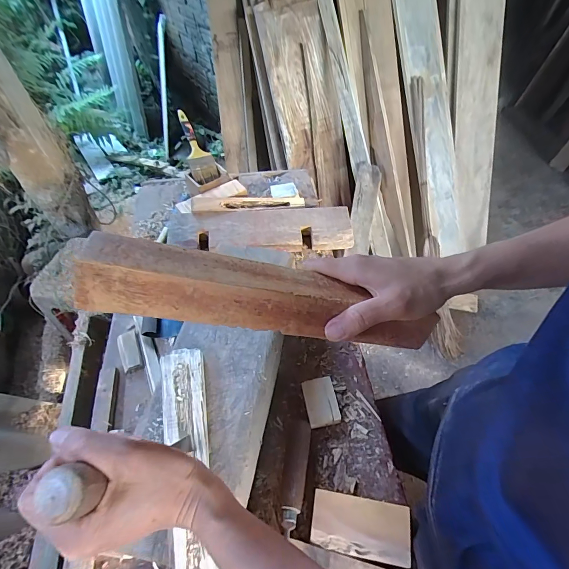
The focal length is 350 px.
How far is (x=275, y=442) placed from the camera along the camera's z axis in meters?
0.558

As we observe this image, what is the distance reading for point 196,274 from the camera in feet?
0.802

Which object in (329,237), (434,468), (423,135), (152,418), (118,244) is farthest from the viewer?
(423,135)

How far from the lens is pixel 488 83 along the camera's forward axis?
1308mm

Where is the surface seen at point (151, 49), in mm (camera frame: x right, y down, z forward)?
(-753, -1330, 1961)

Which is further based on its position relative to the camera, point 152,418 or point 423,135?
point 423,135

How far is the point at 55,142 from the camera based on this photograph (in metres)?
1.201

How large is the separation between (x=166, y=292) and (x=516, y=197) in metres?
2.060

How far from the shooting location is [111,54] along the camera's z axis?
74.01 inches

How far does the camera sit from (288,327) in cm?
27.9

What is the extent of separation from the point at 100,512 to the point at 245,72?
137.6cm

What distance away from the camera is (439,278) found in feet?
0.952

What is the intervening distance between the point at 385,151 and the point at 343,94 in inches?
9.16

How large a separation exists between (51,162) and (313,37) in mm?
991

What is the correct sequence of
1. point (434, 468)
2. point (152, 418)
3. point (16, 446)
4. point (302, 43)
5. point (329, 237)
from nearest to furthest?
point (434, 468), point (152, 418), point (329, 237), point (16, 446), point (302, 43)

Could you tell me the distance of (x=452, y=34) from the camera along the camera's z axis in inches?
47.03

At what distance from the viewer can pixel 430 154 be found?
1306 millimetres

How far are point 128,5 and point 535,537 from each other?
2.450 metres

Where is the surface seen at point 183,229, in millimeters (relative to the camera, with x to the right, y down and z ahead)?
(-232, -125, 794)

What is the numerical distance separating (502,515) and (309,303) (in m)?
0.196

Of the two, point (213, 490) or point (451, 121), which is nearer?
point (213, 490)

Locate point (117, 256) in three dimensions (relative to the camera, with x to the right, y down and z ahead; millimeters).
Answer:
(-112, -19, 232)
